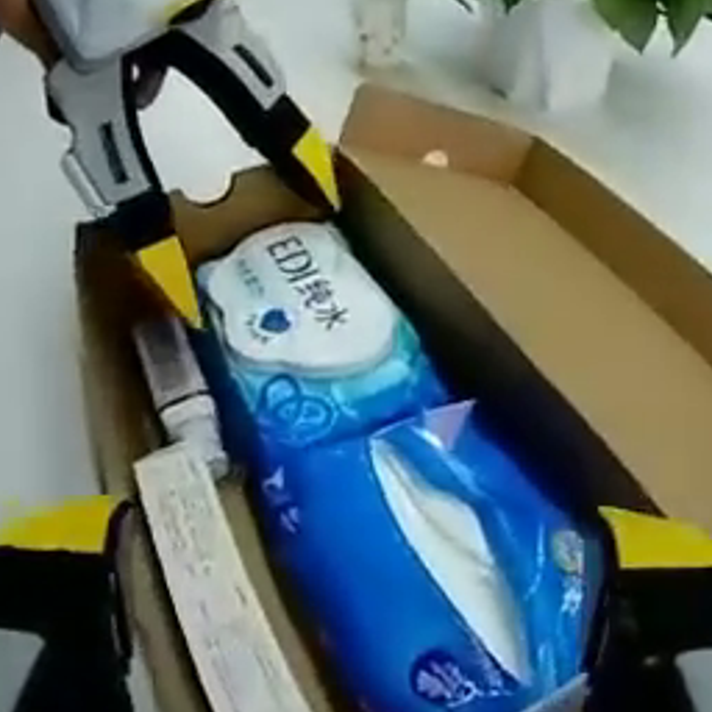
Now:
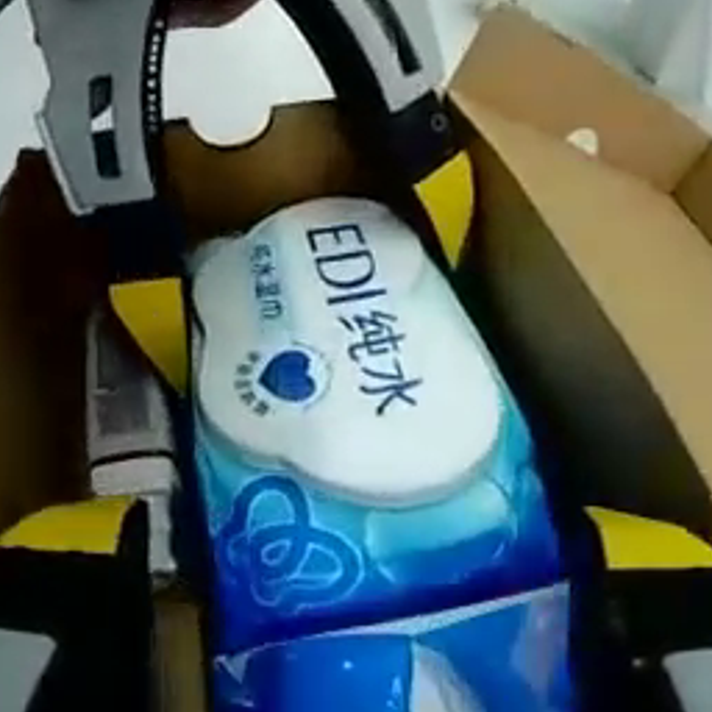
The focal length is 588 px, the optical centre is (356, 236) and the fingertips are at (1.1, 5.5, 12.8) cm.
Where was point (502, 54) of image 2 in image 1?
[368, 116]
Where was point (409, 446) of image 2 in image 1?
[348, 342]
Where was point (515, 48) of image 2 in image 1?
[378, 109]
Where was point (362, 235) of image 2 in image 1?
[300, 241]
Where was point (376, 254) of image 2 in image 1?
[310, 251]
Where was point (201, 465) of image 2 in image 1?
[236, 378]
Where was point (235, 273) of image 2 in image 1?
[230, 277]
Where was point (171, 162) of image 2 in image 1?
[174, 213]
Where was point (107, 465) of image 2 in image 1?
[169, 408]
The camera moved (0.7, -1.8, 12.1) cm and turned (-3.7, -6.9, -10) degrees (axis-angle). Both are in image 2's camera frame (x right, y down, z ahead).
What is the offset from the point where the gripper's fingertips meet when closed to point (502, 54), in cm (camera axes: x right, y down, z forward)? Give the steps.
Match in image 1: (368, 116)
Lens distortion: too large to triangulate
Depth by eye ≈ 20.2 cm
Right of the camera ≈ 5.3 cm
Down from the camera ≈ -6.6 cm
Offset = (right, down, depth) - fingertips = (5.3, -6.6, 20.2) - (1.1, 5.5, 12.8) = (4.2, -12.1, 7.4) cm
Between the fingers? no
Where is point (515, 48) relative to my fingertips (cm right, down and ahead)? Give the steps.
Match in image 1: (378, 109)
Lens distortion: too large to triangulate
Depth by eye ≈ 20.2 cm
Right of the camera ≈ 5.8 cm
Down from the camera ≈ -6.9 cm
Offset = (right, down, depth) - fingertips = (5.8, -6.9, 20.2) - (1.1, 5.5, 12.8) = (4.7, -12.4, 7.4) cm
Between the fingers? no
